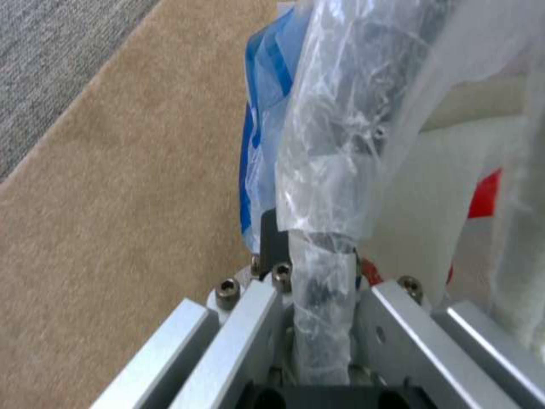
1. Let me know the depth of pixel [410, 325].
about 7.6cm
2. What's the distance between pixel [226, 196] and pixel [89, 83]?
about 24.2cm
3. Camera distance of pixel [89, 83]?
about 41.6cm
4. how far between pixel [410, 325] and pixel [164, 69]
about 48.7cm
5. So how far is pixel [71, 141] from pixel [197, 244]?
about 20.5cm
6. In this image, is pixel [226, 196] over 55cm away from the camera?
no
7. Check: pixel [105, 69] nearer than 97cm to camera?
yes
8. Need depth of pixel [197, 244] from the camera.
about 40.9cm
